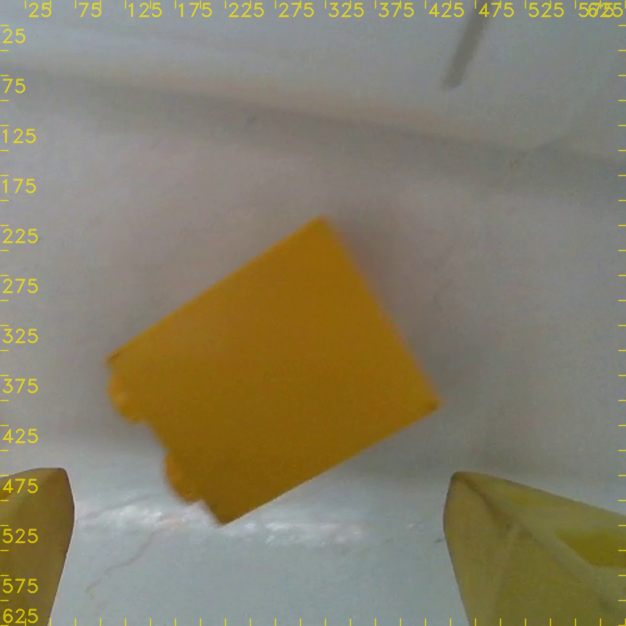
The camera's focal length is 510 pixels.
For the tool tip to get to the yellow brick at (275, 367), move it 2 mm to the right, 33 mm up and 8 mm back.
